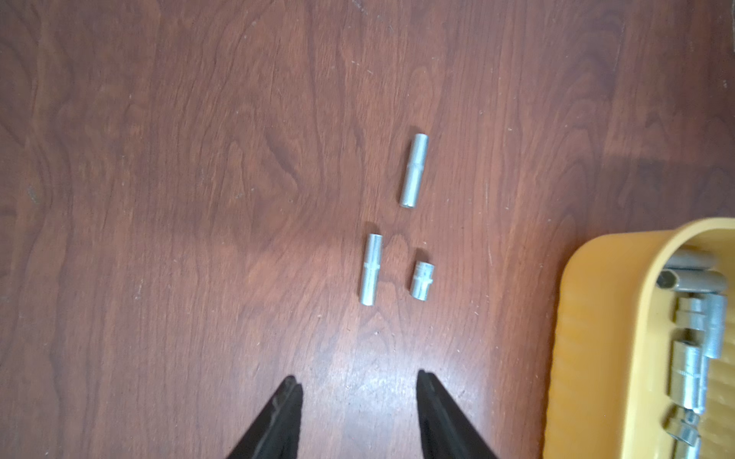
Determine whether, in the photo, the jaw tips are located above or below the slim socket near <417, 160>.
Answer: below
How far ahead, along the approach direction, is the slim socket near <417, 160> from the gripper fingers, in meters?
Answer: 0.118 m
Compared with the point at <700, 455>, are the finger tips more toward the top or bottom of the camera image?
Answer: top
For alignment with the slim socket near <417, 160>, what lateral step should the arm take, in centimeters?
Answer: right: 3.7 cm
